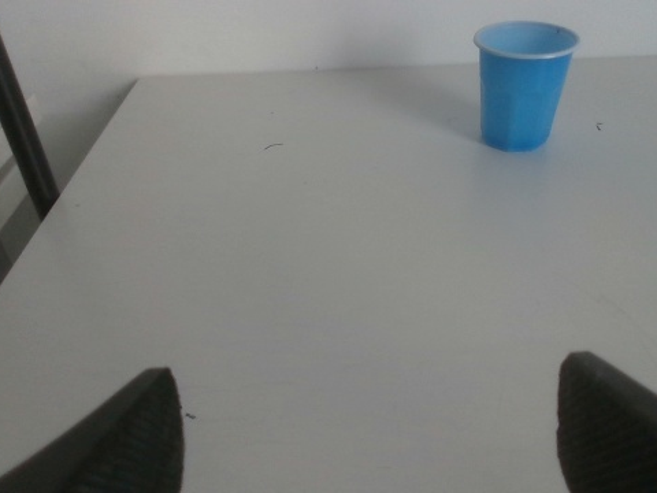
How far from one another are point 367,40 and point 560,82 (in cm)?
22.9

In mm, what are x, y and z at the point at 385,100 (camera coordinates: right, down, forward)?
(51, -131, 555)

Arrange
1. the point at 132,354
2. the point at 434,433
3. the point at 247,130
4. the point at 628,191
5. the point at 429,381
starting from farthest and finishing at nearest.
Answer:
1. the point at 247,130
2. the point at 628,191
3. the point at 132,354
4. the point at 429,381
5. the point at 434,433

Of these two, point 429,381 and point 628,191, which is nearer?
point 429,381

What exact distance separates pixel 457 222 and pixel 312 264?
0.326ft

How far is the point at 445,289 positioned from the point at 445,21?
1.136ft

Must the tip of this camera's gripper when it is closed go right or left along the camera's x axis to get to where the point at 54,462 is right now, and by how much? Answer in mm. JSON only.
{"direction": "left", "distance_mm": 46}

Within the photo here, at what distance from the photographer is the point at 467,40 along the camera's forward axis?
59.7cm

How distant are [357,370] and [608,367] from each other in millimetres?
199

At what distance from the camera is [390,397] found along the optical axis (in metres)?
0.28

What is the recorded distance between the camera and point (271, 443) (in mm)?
268

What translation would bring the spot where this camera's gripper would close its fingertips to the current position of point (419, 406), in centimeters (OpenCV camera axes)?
(3.1, 4.3, 15.9)

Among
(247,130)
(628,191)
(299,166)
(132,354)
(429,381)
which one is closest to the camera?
(429,381)

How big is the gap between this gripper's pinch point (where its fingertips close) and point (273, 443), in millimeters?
163

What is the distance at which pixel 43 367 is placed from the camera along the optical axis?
316 mm

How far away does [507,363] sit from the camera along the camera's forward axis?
0.965 feet

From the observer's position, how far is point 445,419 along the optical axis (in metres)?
0.27

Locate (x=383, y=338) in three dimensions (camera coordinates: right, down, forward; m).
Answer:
(0.028, 0.047, 0.314)

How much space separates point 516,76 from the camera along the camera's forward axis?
420mm

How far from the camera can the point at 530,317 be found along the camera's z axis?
1.044ft

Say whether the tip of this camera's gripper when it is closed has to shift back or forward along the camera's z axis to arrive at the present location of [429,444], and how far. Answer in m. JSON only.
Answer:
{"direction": "forward", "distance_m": 0.142}

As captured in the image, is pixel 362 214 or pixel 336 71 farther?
pixel 336 71

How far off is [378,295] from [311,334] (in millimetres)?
46

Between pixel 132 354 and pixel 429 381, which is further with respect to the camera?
pixel 132 354

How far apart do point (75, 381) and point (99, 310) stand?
0.170ft

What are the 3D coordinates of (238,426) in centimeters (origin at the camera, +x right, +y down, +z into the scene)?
(-3.9, 8.0, 27.6)

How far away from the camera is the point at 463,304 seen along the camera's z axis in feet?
1.08
